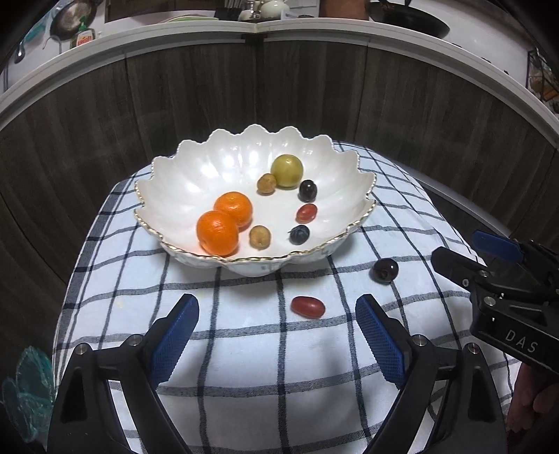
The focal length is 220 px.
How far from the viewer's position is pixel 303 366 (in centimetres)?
14.8

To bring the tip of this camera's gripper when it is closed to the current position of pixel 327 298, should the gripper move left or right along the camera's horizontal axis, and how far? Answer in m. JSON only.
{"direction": "right", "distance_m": 0.048}

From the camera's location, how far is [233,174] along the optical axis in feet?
1.06

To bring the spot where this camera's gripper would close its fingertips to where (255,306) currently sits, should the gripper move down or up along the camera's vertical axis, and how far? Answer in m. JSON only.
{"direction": "down", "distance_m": 0.028}

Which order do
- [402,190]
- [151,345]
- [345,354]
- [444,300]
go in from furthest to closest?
[402,190]
[444,300]
[345,354]
[151,345]

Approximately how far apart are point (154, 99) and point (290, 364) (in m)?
0.59

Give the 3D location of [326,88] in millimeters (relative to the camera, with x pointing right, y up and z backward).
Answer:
(141, 425, -494)

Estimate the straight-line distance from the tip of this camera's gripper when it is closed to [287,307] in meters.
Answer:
0.06

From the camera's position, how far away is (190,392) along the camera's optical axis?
125 millimetres

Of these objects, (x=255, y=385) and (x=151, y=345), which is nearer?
(x=151, y=345)

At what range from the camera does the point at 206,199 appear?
284 mm

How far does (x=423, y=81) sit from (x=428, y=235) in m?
0.40

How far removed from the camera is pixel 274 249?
8.83 inches

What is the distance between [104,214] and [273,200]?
0.27 meters

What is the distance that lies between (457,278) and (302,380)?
13.3cm

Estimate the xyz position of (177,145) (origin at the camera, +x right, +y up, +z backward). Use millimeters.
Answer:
(-282, 260, -522)

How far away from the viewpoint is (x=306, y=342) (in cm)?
16.3

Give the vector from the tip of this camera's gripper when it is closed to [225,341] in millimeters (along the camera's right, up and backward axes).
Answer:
(-43, -52, -32)

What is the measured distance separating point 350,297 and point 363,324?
102 mm

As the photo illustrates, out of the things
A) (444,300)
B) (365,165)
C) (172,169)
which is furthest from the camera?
(365,165)

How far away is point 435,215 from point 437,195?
11.66 inches

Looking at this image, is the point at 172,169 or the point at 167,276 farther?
the point at 172,169

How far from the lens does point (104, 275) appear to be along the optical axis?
0.19m

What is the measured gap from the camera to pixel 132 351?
0.06 metres

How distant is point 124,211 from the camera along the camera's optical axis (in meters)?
0.27

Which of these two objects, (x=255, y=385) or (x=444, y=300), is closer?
(x=255, y=385)

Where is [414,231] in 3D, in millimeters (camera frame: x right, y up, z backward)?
(187, 8, -251)
